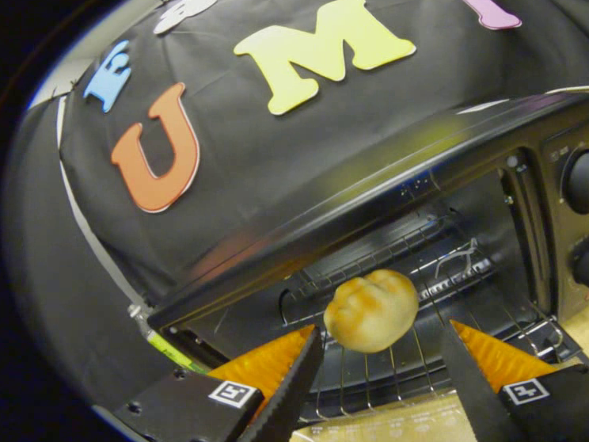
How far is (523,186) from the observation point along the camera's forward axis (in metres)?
0.075

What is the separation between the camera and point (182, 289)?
14.2 centimetres

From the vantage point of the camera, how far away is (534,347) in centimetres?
9.3

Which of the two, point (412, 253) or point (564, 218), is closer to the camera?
point (564, 218)

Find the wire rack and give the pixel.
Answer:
(376, 369)

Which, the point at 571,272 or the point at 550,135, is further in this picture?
the point at 571,272

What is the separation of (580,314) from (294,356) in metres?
0.220

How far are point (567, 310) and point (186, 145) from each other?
70.8 cm

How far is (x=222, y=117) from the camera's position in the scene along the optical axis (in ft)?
1.735

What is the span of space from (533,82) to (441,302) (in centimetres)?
61.4

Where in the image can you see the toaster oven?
[423, 199]

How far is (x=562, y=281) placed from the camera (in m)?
0.083

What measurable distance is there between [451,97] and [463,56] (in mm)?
134

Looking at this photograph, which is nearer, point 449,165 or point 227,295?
point 449,165

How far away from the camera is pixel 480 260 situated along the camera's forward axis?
194 millimetres

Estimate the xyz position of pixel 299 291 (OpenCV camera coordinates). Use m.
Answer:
(0.003, 0.102, 0.322)

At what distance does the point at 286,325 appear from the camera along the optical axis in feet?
0.875

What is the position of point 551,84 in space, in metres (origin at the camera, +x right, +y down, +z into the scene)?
(0.555, -0.414, 0.296)

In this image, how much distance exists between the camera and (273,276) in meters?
0.110
